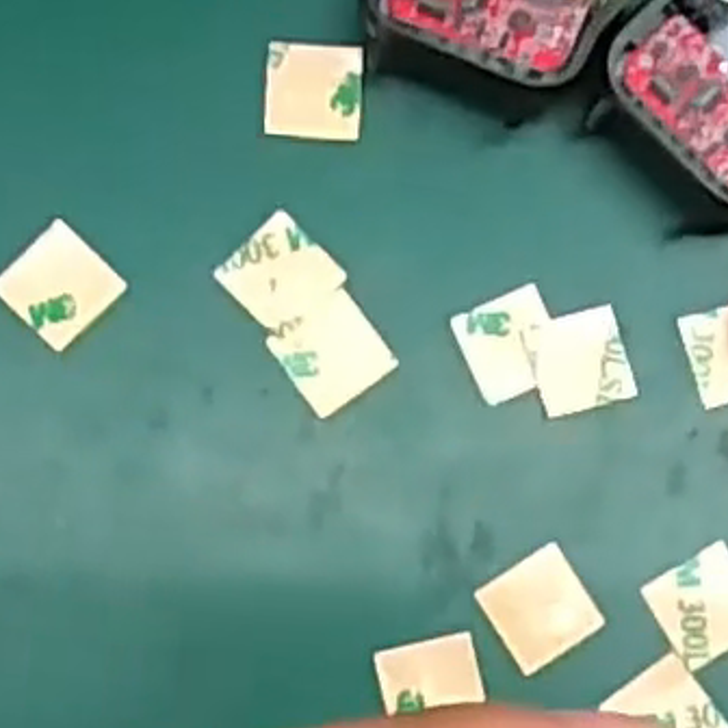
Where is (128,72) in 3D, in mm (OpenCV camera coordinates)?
(-37, -46, 227)

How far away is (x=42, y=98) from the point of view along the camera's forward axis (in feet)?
0.736

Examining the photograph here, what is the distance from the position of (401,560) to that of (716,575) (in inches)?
1.95

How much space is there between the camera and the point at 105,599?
211mm

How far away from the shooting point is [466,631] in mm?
216

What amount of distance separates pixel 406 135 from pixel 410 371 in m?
0.038

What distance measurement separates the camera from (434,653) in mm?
214

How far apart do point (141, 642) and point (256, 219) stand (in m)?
0.068

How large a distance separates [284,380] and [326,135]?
0.132 feet

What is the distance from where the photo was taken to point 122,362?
0.218 metres

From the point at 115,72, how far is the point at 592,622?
0.115 metres

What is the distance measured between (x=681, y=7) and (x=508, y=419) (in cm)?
7.1

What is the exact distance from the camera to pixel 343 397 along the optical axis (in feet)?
0.722

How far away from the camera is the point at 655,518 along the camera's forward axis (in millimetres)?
221

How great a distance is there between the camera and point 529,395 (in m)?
0.223

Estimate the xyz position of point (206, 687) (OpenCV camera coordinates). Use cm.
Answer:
(-2.4, 4.9, 21.1)

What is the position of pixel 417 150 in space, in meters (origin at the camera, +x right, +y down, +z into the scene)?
(0.008, -0.034, 0.229)

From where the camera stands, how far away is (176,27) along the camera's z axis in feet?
0.751
